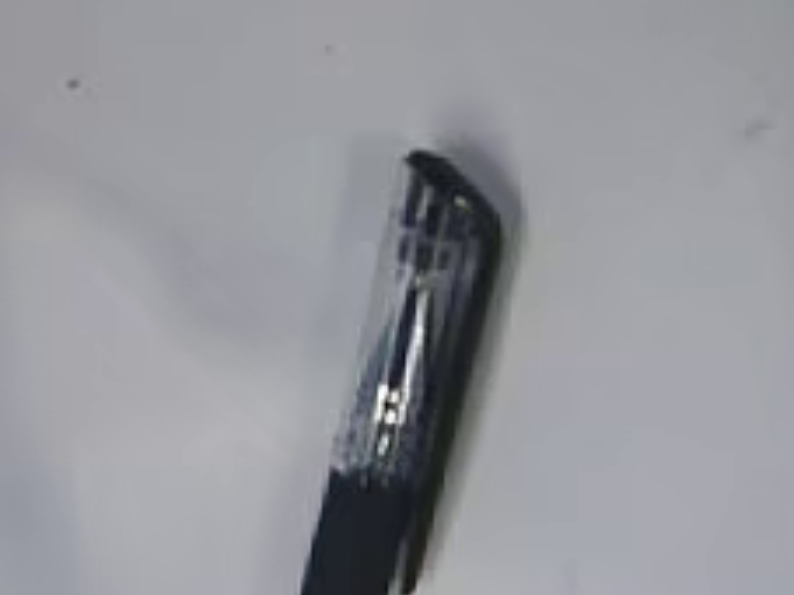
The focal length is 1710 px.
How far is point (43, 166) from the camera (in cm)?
20.8
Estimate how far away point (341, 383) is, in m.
0.202
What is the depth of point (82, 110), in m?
0.206
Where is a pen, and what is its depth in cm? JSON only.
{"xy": [438, 250], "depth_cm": 19.0}
